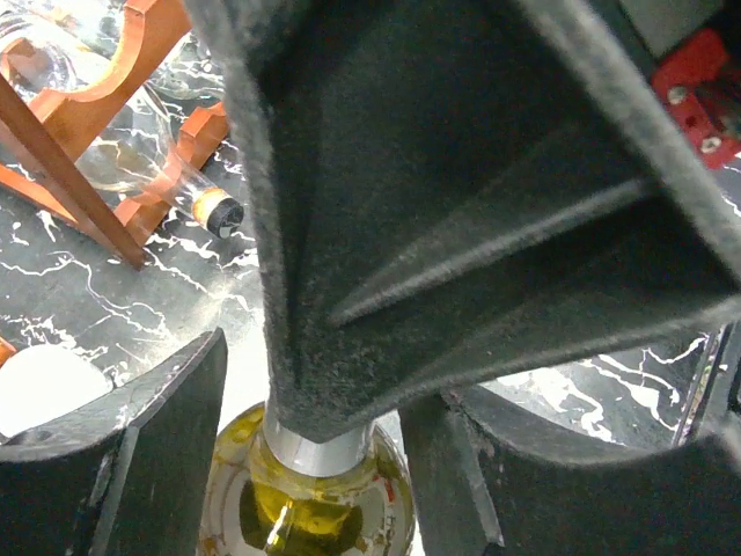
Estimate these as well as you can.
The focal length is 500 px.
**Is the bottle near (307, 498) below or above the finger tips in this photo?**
below

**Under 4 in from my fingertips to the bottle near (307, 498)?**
yep

